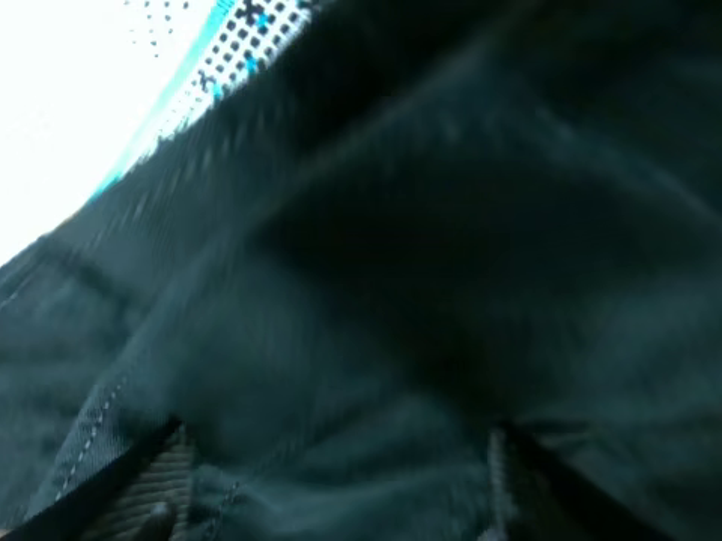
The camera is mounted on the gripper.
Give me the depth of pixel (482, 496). That's 11.9 centimeters.
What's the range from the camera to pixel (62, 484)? Around 10.3 centimeters.
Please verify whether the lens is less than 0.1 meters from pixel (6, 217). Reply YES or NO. YES
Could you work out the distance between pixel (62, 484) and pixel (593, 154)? 12.3 centimeters
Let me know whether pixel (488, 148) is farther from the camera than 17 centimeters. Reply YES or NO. NO
